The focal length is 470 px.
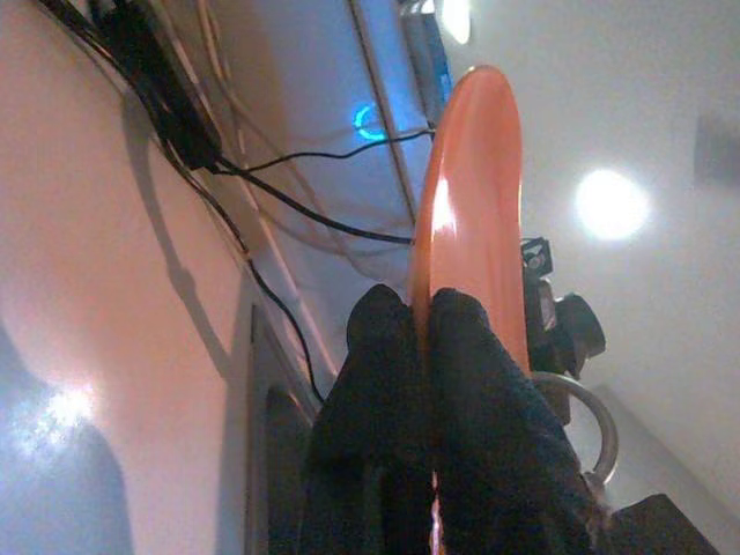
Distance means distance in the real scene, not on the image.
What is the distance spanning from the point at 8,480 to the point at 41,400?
0.028 meters

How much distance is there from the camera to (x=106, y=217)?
24.9 cm

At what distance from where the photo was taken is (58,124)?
232mm

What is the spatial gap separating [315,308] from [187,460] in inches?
14.98

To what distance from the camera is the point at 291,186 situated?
1.695ft

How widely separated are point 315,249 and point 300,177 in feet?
0.307

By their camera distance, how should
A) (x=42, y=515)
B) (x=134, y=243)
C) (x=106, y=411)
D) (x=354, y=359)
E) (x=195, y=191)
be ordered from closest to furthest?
(x=354, y=359) → (x=42, y=515) → (x=106, y=411) → (x=134, y=243) → (x=195, y=191)

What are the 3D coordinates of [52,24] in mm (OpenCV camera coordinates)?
(-185, -146, 266)

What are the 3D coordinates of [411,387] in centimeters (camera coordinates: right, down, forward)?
(0.5, 1.6, 6.7)

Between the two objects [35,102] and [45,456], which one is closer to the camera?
[45,456]

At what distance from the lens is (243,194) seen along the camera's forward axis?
19.81 inches

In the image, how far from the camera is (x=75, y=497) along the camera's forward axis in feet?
0.519

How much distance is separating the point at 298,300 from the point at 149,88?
0.305m

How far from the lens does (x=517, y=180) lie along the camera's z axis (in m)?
0.198

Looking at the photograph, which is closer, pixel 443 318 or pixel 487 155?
pixel 443 318

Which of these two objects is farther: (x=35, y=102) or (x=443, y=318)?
(x=35, y=102)

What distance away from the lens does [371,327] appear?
80 millimetres

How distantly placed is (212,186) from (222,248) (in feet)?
0.233

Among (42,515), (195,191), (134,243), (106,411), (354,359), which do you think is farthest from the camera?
(195,191)

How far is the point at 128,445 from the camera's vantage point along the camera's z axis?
7.71 inches

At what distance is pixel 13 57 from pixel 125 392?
0.162m

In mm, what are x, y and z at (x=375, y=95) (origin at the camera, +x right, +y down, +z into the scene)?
(1, -187, 475)

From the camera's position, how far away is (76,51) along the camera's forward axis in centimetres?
28.6
